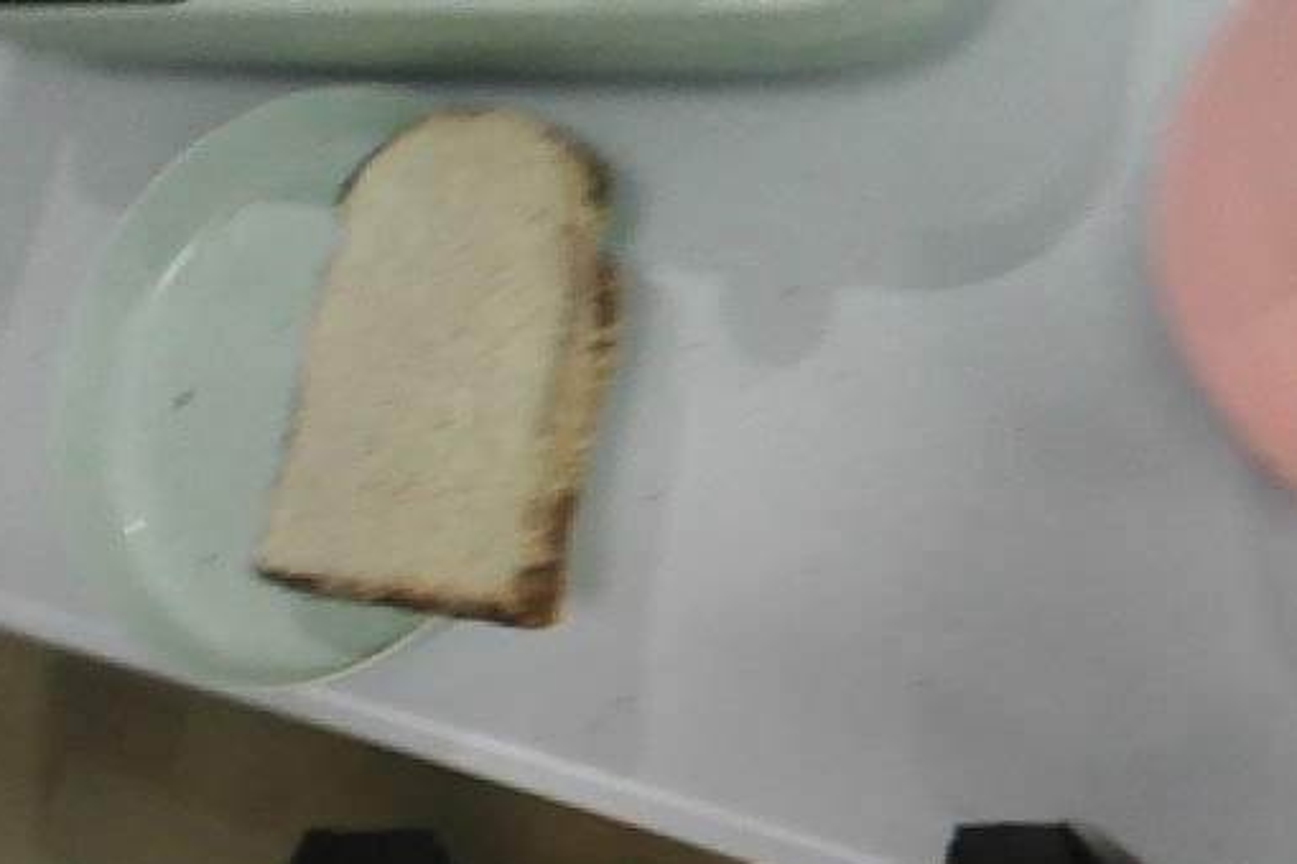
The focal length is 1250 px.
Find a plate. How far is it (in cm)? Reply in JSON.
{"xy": [187, 330], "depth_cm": 40.8}
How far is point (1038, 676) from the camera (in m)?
0.281
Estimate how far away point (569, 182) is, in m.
0.317
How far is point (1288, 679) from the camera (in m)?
0.261
